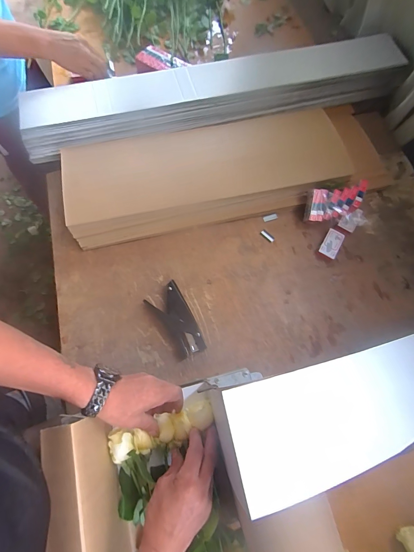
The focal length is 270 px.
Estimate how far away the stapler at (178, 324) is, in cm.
53.8
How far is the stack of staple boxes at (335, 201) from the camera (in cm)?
61.4
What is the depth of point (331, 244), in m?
0.60
